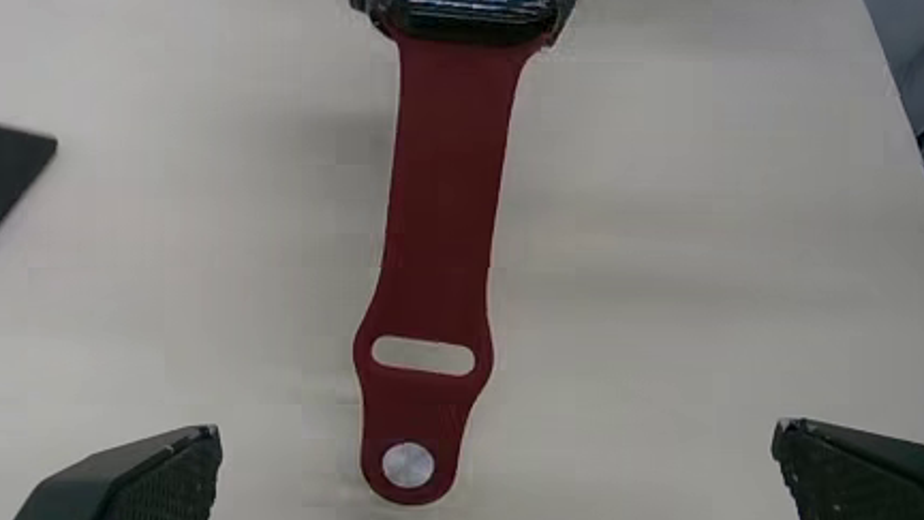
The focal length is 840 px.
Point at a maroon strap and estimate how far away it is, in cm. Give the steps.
Position in the image: (454, 86)
Edges: (407, 504), (467, 45)
Size in the image = √((467 − 407)² + (504 − 45)²) = 463 px
Actual size ≈ 8.8 cm
Depth = focal length × actual size ÷ size in the image = 840 × 8.8 ÷ 463 = 16.0 cm
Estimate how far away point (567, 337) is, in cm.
21.0
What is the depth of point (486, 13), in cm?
14.5
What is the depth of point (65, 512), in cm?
7.1
